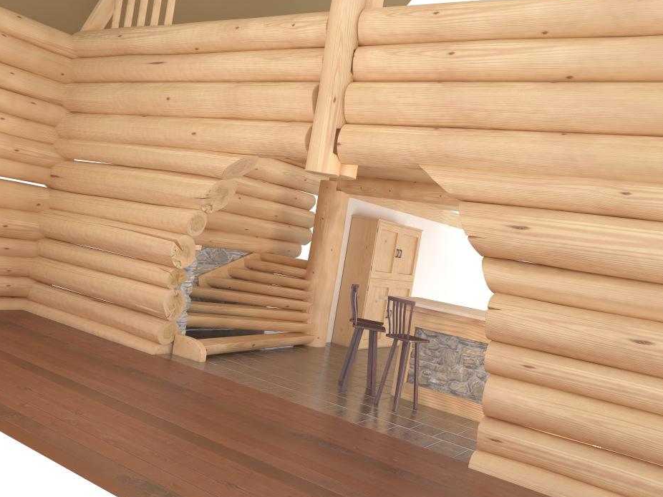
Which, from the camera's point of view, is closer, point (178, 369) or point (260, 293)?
point (178, 369)

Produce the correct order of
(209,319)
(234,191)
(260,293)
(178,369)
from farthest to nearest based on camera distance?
(260,293)
(209,319)
(234,191)
(178,369)

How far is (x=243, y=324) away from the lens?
985 centimetres

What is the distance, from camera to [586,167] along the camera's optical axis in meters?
5.58

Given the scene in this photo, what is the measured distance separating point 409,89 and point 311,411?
11.7 ft

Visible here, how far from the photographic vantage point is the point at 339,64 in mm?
7078

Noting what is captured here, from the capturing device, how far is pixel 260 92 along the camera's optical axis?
775 cm

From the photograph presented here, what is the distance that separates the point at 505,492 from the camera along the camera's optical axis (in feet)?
17.4

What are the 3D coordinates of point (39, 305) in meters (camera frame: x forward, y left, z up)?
(9.99, 4.56, -0.89)

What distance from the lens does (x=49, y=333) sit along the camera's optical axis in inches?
341

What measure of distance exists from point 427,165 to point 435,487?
10.3 feet

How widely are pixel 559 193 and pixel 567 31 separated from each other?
1.54 meters

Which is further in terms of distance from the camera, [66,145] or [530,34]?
[66,145]

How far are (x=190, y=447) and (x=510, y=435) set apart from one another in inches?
111

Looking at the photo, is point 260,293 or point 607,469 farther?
point 260,293

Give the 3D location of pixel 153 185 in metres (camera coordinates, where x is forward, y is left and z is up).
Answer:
(8.78, 2.45, 0.87)

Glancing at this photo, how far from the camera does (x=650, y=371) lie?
5179 millimetres

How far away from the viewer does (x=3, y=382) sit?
6127mm

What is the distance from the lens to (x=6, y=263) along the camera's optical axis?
9.79 meters

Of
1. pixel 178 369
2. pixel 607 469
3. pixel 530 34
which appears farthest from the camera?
pixel 178 369

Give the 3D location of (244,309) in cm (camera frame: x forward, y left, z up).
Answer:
(1027, 140, -98)

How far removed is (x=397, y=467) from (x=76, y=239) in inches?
246

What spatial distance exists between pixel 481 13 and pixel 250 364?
533cm
